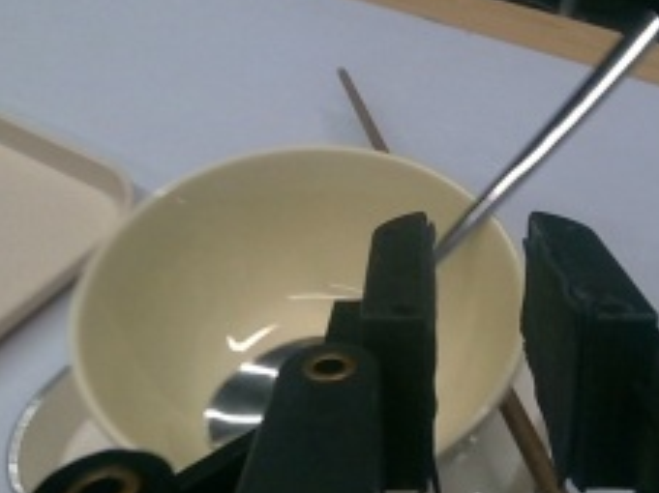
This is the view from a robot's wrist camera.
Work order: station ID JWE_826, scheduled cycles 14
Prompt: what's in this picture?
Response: A dark two-jaw gripper is over a cream bowl with a metal spoon in it, with a thin brown stick running behind the bowl and part of a beige tray at the left.

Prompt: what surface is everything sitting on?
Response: a pale, whitish tabletop

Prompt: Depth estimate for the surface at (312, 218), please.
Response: The camera sees the surface at (312, 218) at a depth of 22.5 cm.

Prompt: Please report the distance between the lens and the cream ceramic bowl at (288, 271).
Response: The distance between the camera and the cream ceramic bowl at (288, 271) comes out to 23.2 cm.

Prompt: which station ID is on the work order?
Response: JWE_826

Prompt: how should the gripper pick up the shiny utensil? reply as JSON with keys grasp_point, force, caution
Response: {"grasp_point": "upper part of the handle", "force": "firm enough that the smooth handle doesn't slip", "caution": "lift it clear of the rim before moving sideways"}

